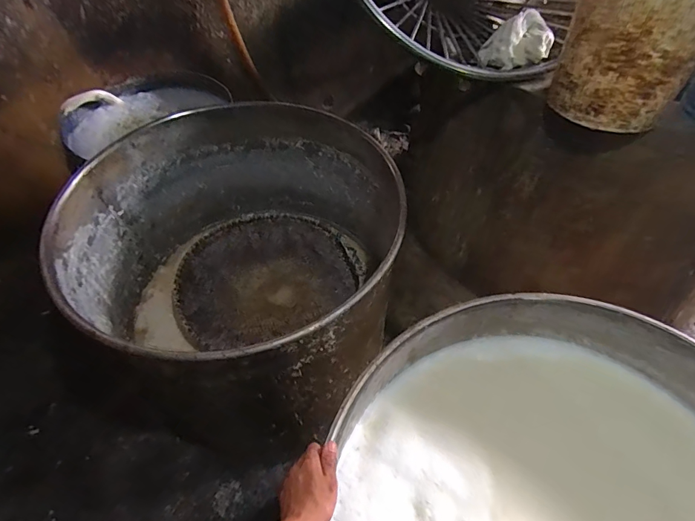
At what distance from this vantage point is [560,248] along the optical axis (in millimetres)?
1287

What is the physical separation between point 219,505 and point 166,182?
3.235ft

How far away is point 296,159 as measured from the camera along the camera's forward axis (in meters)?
1.353

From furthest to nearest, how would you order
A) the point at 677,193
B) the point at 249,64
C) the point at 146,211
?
the point at 249,64, the point at 146,211, the point at 677,193

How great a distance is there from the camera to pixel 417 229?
164.3 centimetres

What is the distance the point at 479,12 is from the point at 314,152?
0.793m

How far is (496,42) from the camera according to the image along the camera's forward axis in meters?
1.127

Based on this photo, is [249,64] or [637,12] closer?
[637,12]

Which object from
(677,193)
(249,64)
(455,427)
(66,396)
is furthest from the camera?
(249,64)

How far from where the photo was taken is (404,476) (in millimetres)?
701

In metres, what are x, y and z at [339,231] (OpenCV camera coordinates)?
(-0.026, -0.097, 1.367)

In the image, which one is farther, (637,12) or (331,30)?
(331,30)

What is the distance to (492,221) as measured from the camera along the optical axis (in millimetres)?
1343

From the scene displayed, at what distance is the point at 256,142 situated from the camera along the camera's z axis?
1298 mm

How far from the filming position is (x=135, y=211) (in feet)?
3.982

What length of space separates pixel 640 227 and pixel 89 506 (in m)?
1.794

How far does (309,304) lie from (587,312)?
0.725 meters

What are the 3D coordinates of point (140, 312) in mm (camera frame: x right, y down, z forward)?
(-618, 154, 1237)

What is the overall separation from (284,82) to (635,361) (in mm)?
2061

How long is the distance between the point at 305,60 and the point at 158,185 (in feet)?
4.380

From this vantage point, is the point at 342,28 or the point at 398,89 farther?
the point at 398,89

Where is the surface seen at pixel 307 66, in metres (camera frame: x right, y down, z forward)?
(-0.217, -1.056, 2.249)

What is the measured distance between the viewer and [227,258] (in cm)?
135.8
